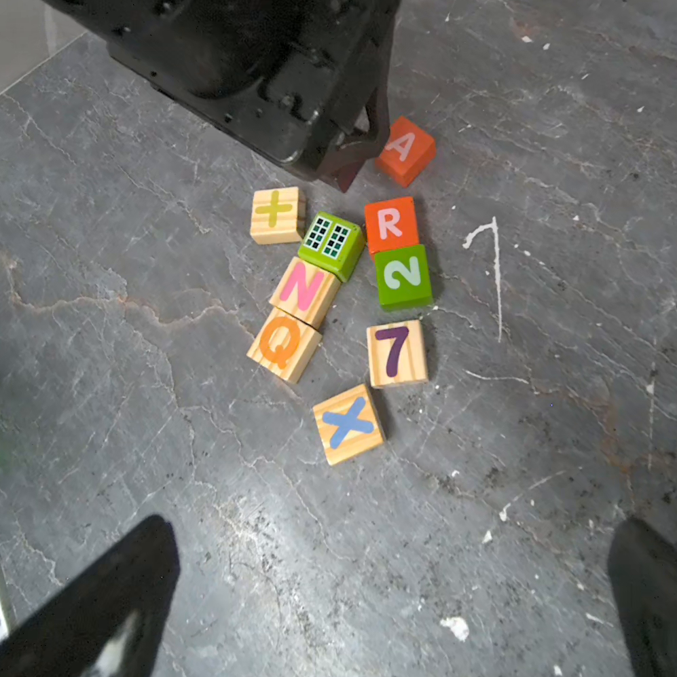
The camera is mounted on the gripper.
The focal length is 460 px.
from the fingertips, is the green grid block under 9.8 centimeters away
No.

